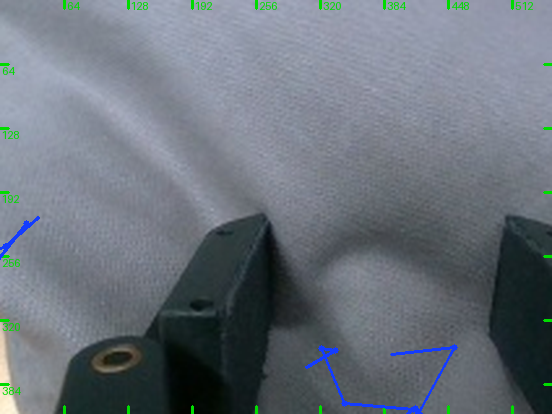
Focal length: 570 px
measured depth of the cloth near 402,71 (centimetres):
10
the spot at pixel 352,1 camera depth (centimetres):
12
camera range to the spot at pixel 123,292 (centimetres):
10
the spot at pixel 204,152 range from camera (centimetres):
11
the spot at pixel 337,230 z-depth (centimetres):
10
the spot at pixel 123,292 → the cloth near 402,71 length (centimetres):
6
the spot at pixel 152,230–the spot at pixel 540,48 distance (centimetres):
8
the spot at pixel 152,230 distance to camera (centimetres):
10
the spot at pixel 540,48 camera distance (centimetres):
11
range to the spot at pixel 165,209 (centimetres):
11
